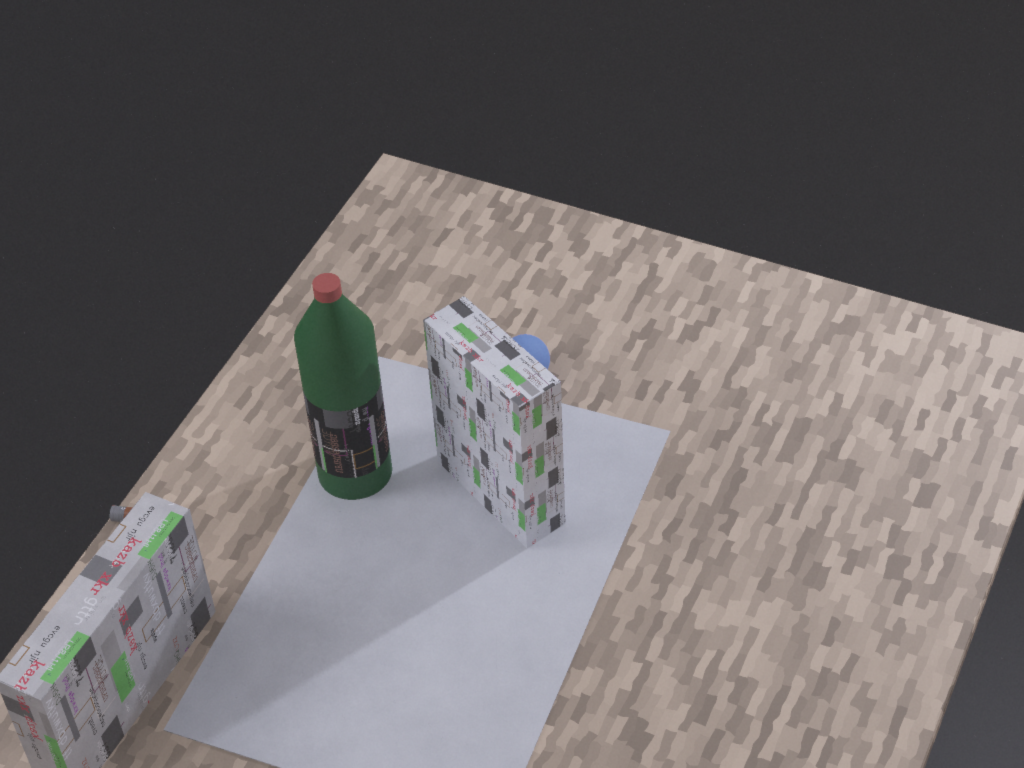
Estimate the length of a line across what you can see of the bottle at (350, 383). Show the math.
Real span ~ 8.6 cm
Endpoints: (303, 392), (380, 379)
Span in pixels = sqrt((380 - 303)**2 + (392 - 379)**2) = 78 px
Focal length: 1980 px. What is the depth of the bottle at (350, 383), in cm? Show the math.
Distance from the camera = focal length * real span / span in pixels = 1980 * 8.6 / 78 = 218.3 cm
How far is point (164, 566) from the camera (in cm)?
205.7
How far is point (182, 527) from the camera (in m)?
2.07
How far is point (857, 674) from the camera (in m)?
2.11
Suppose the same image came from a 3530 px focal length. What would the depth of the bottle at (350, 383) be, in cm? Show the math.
Distance from the camera = focal length * real span / span in pixels = 3530 * 8.6 / 78 = 389.2 cm
